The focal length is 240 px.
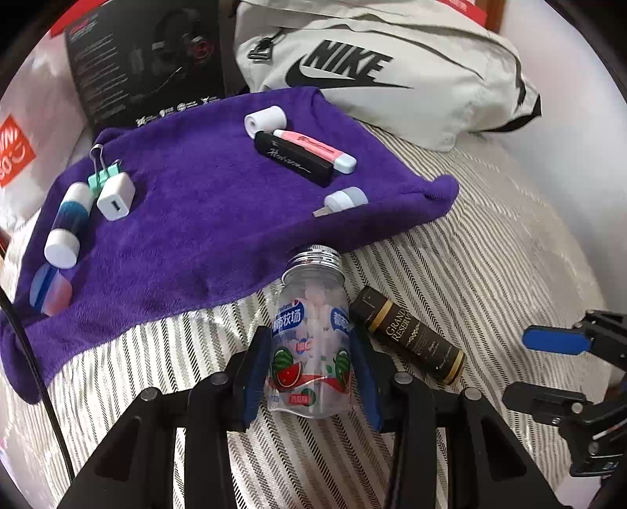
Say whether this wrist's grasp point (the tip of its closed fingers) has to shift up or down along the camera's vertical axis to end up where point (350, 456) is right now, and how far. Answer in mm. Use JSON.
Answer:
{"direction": "down", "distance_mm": 60}

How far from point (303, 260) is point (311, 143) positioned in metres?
0.129

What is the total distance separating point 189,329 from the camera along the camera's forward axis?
0.124 metres

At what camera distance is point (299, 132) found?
21.9cm

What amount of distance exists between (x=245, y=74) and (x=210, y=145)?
0.147 m

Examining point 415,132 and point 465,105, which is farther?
point 415,132

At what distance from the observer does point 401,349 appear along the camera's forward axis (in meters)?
0.119

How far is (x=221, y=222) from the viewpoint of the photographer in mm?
156

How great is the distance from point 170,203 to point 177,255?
0.180ft

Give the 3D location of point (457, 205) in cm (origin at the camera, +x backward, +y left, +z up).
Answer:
(-18.9, -13.9, 6.2)

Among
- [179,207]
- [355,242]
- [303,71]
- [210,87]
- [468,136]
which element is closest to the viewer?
[355,242]

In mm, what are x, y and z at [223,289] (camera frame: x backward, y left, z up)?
(-121, 46, -9)

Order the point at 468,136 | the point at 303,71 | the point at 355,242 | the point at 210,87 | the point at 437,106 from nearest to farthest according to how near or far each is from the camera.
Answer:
the point at 355,242 < the point at 437,106 < the point at 303,71 < the point at 210,87 < the point at 468,136

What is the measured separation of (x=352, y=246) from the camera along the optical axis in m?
0.142

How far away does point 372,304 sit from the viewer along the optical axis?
12.9 cm

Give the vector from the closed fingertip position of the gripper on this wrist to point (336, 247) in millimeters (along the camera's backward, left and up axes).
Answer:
(-5, -15, 48)

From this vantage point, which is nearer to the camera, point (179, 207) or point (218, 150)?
point (179, 207)

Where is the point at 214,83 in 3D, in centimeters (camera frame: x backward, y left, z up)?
(-23.2, 12.9, 25.3)

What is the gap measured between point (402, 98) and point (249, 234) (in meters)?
0.214

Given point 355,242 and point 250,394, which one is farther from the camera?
point 355,242

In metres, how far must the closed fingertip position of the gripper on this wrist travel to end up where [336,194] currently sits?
0.087

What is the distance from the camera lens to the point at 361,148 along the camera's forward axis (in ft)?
0.573

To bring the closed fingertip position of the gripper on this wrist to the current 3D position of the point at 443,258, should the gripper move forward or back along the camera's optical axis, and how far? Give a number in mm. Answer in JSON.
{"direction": "forward", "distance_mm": 29}

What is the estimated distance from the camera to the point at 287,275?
0.387ft

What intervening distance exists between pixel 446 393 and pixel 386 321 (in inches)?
2.30

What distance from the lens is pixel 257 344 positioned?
0.099 metres

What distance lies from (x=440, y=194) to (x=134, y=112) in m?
0.373
